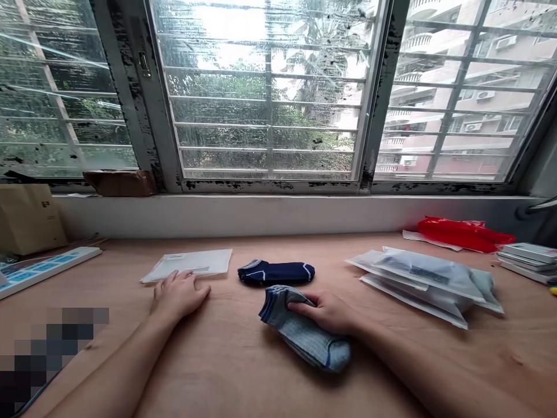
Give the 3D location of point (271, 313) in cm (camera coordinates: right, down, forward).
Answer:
(-1.1, 23.9, 31.5)

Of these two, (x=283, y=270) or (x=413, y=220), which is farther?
(x=413, y=220)

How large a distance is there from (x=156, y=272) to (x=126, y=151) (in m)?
0.631

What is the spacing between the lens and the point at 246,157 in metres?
0.709

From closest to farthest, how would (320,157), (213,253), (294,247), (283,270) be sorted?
(283,270) → (213,253) → (294,247) → (320,157)

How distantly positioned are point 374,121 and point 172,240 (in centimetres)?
96.2

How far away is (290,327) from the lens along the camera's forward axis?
299 millimetres

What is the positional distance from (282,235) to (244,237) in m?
0.152

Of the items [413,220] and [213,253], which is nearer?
[213,253]

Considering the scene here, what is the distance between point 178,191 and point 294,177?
46.7 centimetres

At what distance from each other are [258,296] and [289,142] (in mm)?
673

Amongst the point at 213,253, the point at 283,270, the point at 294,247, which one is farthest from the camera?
the point at 294,247

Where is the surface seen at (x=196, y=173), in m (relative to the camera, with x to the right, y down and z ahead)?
(-0.317, -0.182, 0.734)

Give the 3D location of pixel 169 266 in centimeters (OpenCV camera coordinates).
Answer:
(-30.5, 21.8, 53.6)

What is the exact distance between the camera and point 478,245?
57.6 centimetres

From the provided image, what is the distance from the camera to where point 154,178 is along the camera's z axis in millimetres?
725

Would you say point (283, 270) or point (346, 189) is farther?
point (346, 189)

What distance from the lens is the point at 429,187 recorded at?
0.839m

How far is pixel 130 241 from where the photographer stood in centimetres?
72.5

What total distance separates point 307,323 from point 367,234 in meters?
0.567

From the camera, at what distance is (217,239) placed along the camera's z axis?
730mm

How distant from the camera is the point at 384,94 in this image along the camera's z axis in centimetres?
60.7

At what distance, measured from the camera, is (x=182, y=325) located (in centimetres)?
35.1
